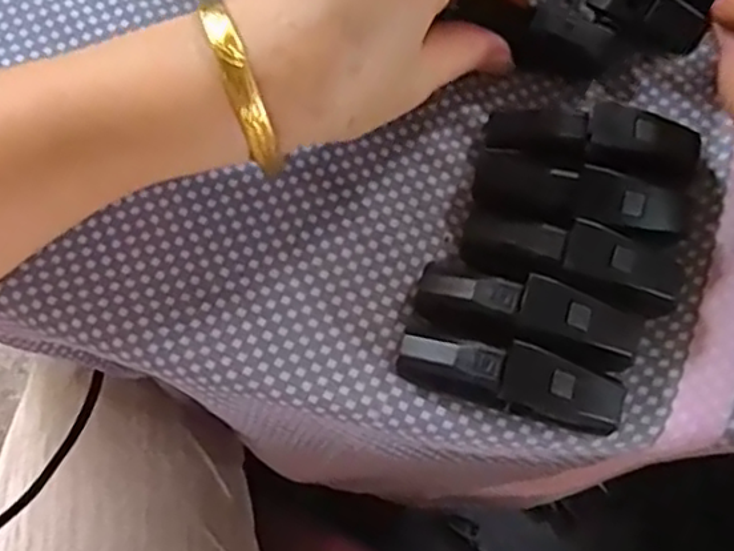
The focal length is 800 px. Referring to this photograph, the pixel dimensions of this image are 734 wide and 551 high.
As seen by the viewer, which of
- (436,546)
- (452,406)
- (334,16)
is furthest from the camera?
(436,546)

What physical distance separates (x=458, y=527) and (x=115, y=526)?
59.0 cm

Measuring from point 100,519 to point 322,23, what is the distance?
0.366 m

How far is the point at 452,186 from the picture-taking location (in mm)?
285

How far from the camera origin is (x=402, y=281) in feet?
0.904

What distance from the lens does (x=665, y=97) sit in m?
0.293

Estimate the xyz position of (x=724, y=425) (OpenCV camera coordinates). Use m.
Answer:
(0.118, 0.049, 0.262)

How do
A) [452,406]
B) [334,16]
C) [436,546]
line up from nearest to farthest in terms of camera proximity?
[334,16], [452,406], [436,546]

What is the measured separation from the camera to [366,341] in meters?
0.269

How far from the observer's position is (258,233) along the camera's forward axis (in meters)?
0.279

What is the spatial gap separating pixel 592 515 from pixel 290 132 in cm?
87.9

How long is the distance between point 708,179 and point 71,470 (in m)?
0.401

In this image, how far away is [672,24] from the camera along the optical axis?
29.4 centimetres

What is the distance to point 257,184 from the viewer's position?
285 millimetres

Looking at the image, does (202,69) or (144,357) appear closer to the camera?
(202,69)

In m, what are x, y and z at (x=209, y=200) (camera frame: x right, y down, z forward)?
(-0.056, -0.027, 0.282)

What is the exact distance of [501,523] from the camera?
3.288 ft

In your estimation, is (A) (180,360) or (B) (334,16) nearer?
(B) (334,16)

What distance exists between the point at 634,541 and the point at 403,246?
840mm

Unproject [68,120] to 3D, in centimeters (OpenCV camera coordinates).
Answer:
(-8.5, -4.4, 22.7)

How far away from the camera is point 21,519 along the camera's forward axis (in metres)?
0.484

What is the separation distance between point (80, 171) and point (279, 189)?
0.232 ft

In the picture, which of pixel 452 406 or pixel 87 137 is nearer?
pixel 87 137
